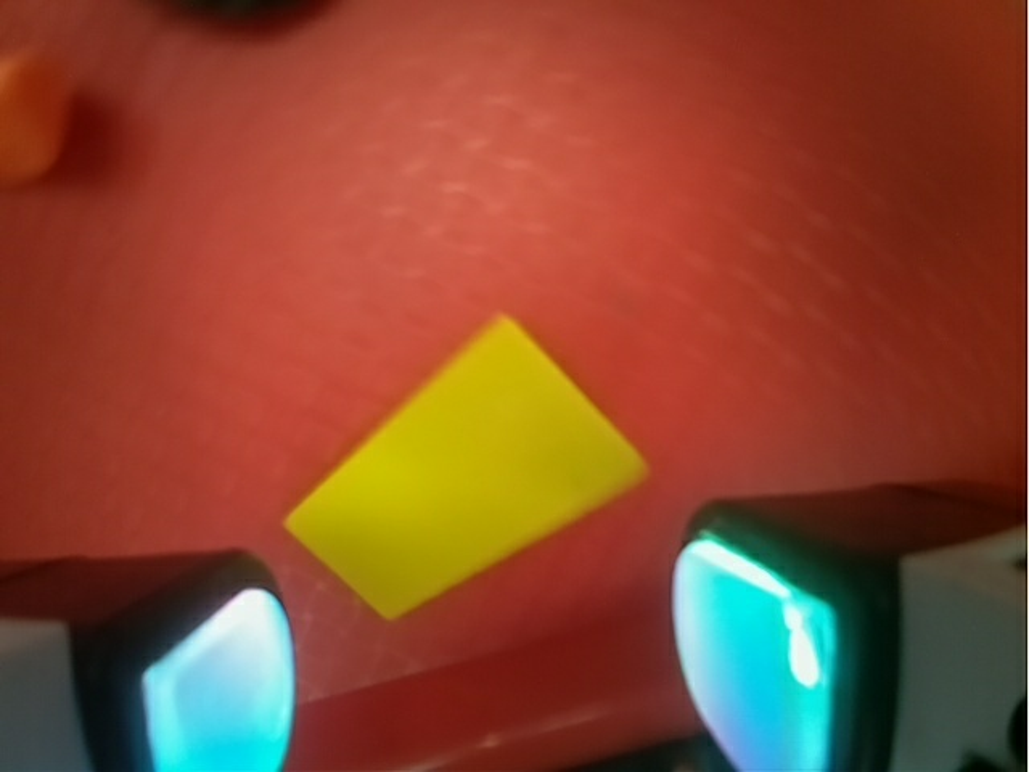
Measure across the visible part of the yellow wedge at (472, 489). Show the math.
Real span ≈ 6.2 cm
Edge pixels: (360, 596), (578, 389)
Apparent span = √((578 - 360)² + (596 - 389)²) = 301 px
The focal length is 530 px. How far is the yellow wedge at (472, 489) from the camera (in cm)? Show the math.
Distance from the camera = focal length × real span / apparent span = 530 × 6.2 / 301 = 10.9 cm
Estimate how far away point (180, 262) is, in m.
0.10
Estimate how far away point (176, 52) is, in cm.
9.6
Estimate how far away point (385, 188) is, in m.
0.10
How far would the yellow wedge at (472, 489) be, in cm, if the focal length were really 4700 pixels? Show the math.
Distance from the camera = focal length × real span / apparent span = 4700 × 6.2 / 301 = 96.8 cm
